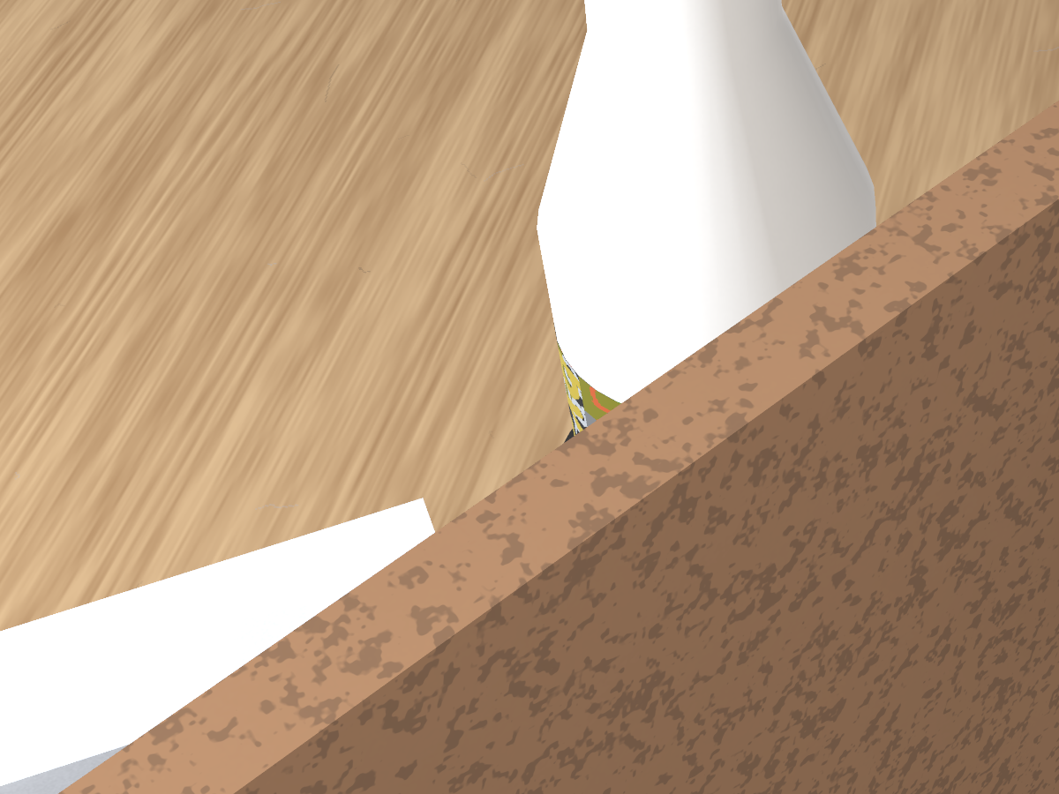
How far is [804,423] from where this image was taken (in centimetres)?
20.2

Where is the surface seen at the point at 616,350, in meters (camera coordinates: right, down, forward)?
(0.015, -0.008, 0.340)

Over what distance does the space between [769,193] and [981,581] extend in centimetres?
9.5

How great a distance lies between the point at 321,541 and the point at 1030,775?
204 mm

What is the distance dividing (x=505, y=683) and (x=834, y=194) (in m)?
0.161

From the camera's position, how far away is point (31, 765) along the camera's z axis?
416 millimetres

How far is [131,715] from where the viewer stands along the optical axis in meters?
0.422

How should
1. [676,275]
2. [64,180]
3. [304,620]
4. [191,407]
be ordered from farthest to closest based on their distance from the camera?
[64,180] → [191,407] → [304,620] → [676,275]

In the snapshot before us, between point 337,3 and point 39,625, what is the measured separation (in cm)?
29.7

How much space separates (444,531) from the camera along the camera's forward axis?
19.1 centimetres

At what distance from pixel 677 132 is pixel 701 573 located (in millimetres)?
127

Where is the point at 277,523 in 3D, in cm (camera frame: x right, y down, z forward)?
(-6.4, 3.2, 50.1)

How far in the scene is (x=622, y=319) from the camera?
0.333 metres

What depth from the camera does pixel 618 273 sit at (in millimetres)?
329

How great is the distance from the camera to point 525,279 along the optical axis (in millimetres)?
555

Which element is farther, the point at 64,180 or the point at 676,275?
the point at 64,180

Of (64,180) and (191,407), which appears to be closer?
(191,407)

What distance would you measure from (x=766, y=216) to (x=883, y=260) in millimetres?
113

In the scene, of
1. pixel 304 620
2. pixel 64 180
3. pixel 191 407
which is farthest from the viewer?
pixel 64 180

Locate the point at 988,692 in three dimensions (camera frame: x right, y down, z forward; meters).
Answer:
(0.062, 0.040, 0.264)

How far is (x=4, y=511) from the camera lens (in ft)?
1.700

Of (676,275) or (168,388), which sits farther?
(168,388)

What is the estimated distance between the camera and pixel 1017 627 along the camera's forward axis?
0.852ft
